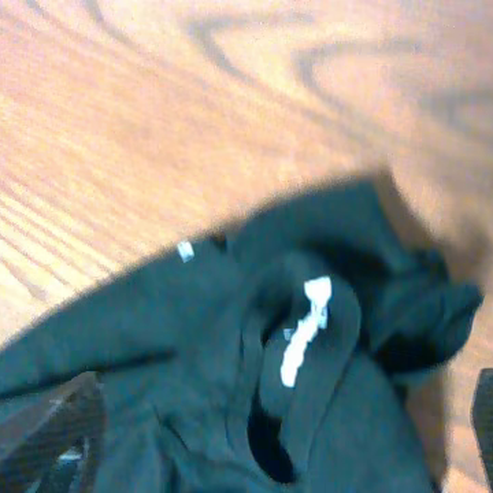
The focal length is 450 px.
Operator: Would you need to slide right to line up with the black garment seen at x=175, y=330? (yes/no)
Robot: no
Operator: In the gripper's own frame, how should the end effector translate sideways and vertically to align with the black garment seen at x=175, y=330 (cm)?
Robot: 8.0 left; 11.8 down
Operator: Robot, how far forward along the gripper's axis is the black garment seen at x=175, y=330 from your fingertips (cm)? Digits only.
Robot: 19.2
